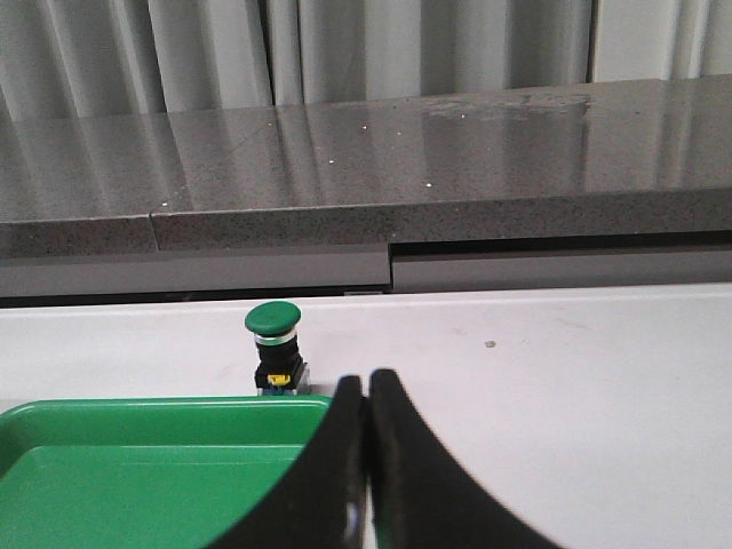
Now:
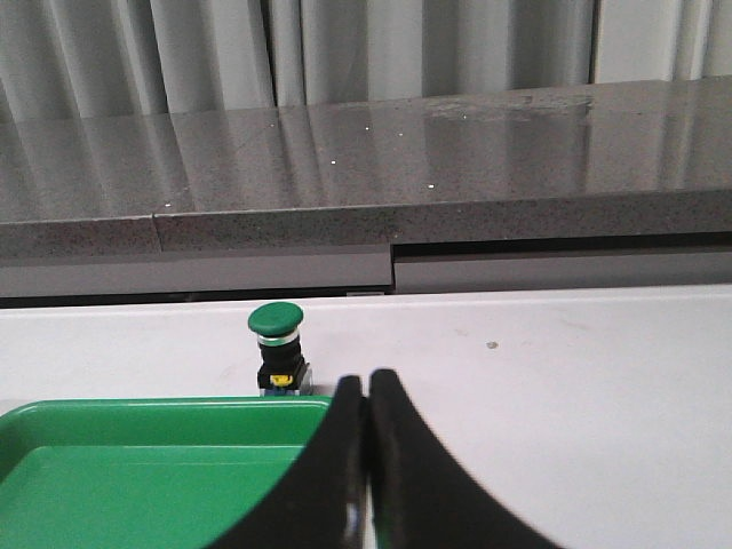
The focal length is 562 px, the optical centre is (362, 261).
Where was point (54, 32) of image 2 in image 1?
[51, 31]
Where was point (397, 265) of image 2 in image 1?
[395, 265]
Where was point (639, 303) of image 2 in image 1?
[637, 302]
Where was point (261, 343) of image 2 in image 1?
[258, 343]
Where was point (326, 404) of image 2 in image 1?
[325, 404]
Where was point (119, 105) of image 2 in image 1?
[117, 104]
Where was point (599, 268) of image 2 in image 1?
[597, 267]
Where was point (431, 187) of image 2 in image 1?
[429, 185]
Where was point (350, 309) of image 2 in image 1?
[348, 308]
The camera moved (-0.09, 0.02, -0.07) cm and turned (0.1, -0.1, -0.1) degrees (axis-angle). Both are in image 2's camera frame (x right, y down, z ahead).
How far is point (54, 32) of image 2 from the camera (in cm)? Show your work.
Match in image 1: (51, 31)
Lens distortion: small
Corrected for the turn = (51, 31) rotated by (-0.1, 0.1, 0.1) degrees = (53, 32)
Shift in x = 53 - 54 = -1 px, too small to triangulate
Estimated depth: about 104.0 cm
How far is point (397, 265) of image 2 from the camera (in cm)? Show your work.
Match in image 1: (395, 265)
Lens distortion: small
Corrected for the turn = (395, 265) rotated by (-0.1, 0.1, 0.1) degrees = (396, 266)
Shift in x = 396 - 397 = -1 px, too small to triangulate
Estimated depth: about 55.7 cm
